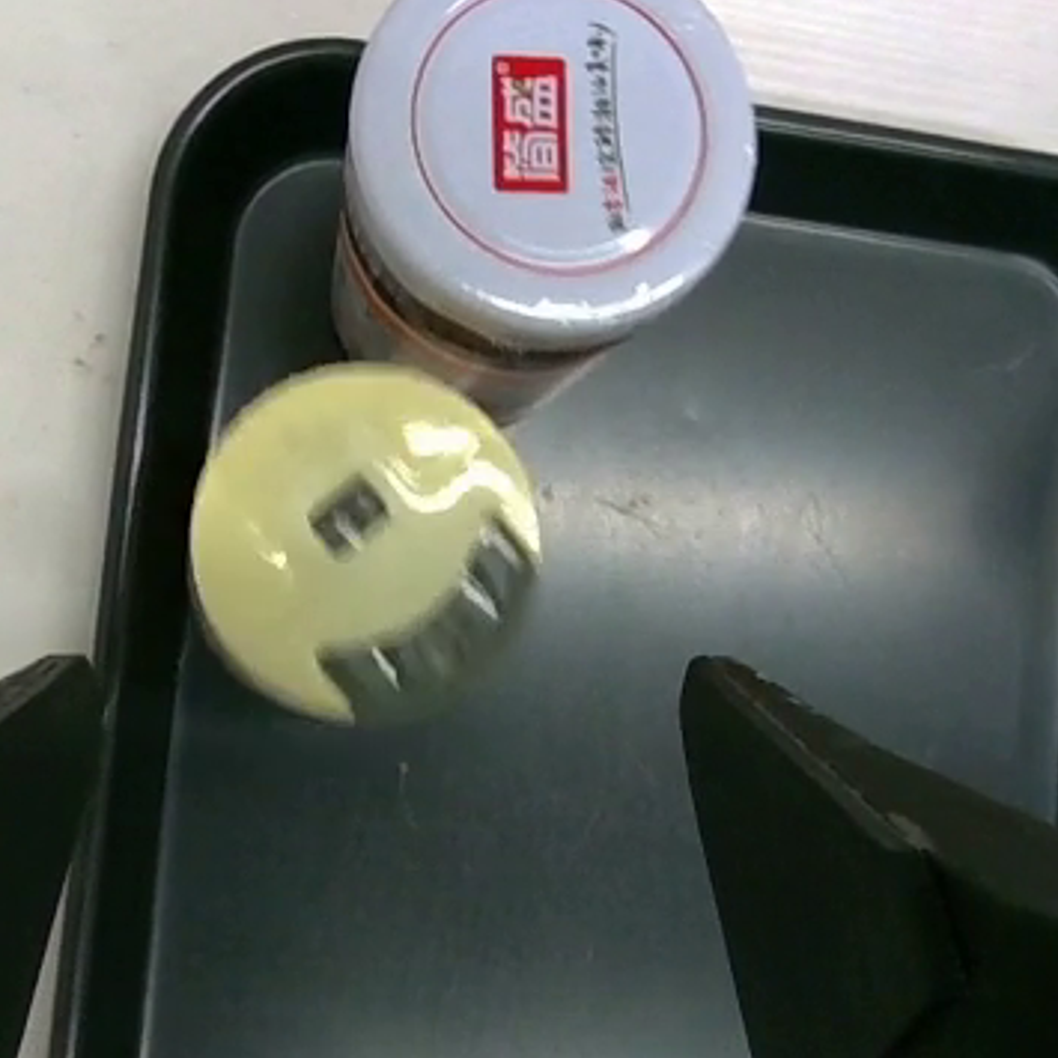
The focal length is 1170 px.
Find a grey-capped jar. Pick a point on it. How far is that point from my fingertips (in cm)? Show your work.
Where the fingertips would meet: pixel (384, 685), depth ≈ 14.9 cm
Grey-capped jar: pixel (552, 123), depth ≈ 17.1 cm
Ahead = object depth - fingertip depth = 17.1 - 14.9 = 2.2 cm
Right of the fingertips ≈ 2.4 cm
Down from the fingertips ≈ -8.0 cm
Total distance = sqrt(ahead^2 + right^2 + down^2) = sqrt(2.2^2 + 2.4^2 + (-8.0)^2) = 8.6 cm
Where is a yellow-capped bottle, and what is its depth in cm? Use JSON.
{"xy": [365, 546], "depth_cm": 15.4}
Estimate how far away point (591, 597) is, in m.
0.267
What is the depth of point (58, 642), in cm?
25.3
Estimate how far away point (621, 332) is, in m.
0.177
